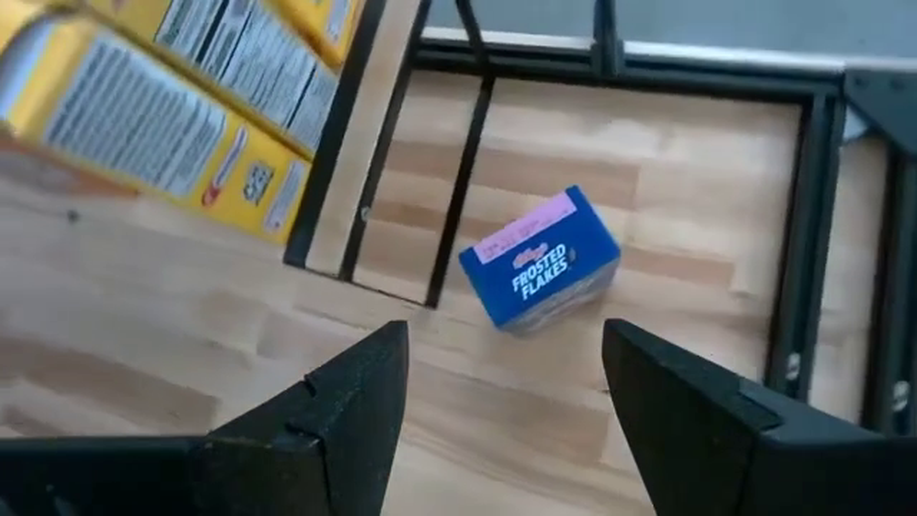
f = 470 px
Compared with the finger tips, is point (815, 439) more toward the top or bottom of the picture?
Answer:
Bottom.
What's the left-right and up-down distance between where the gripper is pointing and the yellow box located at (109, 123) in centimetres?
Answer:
Left by 12.0 cm; up by 4.5 cm.
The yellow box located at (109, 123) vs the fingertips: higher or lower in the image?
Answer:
Higher.
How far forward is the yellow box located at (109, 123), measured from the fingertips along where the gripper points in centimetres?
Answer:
About 5.0 cm.
